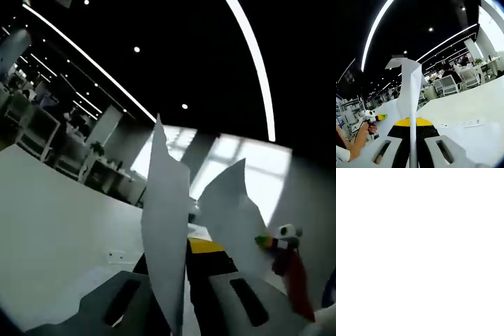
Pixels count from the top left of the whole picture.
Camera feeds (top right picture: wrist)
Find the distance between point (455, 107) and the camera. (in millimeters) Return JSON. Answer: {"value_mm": 540}
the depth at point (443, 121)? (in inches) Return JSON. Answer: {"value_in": 17}
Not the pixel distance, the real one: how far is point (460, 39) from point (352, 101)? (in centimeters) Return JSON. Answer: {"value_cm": 857}
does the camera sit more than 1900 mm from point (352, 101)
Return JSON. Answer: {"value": true}
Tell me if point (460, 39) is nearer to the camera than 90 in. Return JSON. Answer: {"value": false}
